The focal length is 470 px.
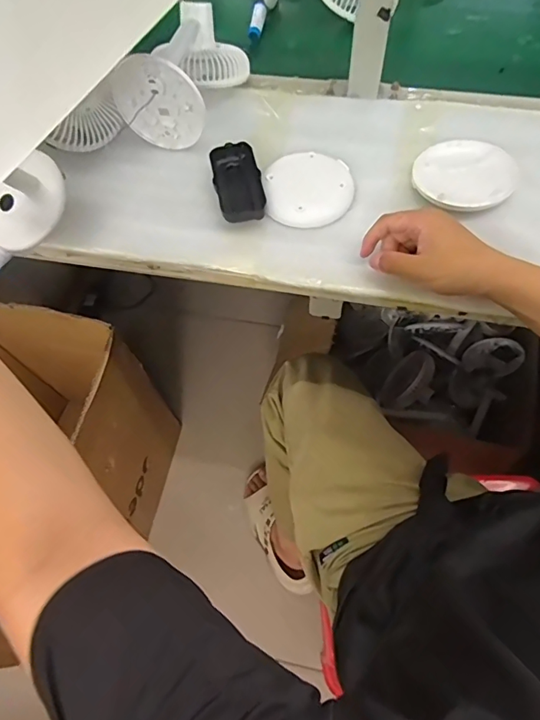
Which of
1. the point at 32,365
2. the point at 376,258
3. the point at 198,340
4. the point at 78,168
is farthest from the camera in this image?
the point at 198,340

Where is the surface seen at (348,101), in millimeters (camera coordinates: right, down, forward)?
(103, -342, 618)

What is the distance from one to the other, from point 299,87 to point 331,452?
489mm

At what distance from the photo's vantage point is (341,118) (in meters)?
0.602

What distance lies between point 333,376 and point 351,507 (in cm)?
20.9

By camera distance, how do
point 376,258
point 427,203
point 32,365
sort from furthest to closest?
point 32,365 → point 427,203 → point 376,258

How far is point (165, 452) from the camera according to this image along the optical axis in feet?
3.778

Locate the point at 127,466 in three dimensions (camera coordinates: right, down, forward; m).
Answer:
(-0.274, 0.205, 0.900)

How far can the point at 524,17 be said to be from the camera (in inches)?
27.55

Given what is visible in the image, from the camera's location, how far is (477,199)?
0.518 meters

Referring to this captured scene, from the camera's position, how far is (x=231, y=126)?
0.585 m

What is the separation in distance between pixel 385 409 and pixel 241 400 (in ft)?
2.349

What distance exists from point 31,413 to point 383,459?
0.411m

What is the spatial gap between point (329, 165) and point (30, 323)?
0.578 metres

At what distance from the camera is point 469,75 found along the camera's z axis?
0.685m

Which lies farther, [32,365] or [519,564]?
[32,365]

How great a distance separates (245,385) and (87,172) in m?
1.055

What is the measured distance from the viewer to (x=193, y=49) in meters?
0.590

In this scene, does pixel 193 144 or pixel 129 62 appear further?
pixel 193 144

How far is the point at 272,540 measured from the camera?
101.2 centimetres

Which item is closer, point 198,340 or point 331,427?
point 331,427

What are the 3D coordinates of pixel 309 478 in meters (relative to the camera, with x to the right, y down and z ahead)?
(0.048, 0.147, 0.578)

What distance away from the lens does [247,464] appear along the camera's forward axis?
1602 millimetres
